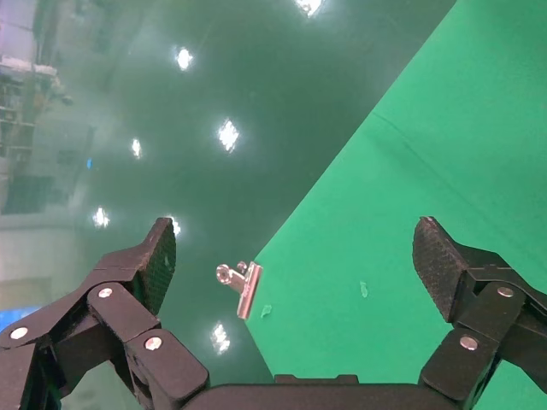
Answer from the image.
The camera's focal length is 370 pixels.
1. I'd like the distance from the camera to point (192, 139).
[A] 12.6cm
[B] 27.6cm
[C] 60.5cm
[C] 60.5cm
2. If I drew a straight line from point (501, 97) to point (149, 201), how long would it be?
[A] 61.6cm
[B] 109.9cm
[A] 61.6cm
3. distance from camera to point (501, 97)?
[A] 17.9cm
[B] 27.6cm
[B] 27.6cm
4. So how far is point (460, 207) from point (541, 168)?
[A] 6.0cm
[B] 10.9cm
[C] 19.9cm
[A] 6.0cm
5. What's the 3D distance point (302, 34) to point (192, 139)?
[A] 13.5cm
[B] 49.3cm
[C] 7.1cm
[D] 25.8cm
[D] 25.8cm
6. Taking point (302, 34) as the closer one, how much farther is point (149, 201)?
[A] 30.0cm
[B] 14.5cm
[A] 30.0cm
7. camera to point (460, 207) distance pls
[A] 16.8cm
[B] 52.3cm
[C] 29.7cm
[C] 29.7cm
